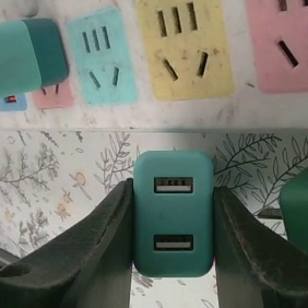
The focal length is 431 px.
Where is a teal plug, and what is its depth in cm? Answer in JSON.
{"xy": [173, 229], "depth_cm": 13.4}
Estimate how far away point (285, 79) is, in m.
0.109
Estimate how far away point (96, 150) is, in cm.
23.4
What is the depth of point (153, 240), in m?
0.133
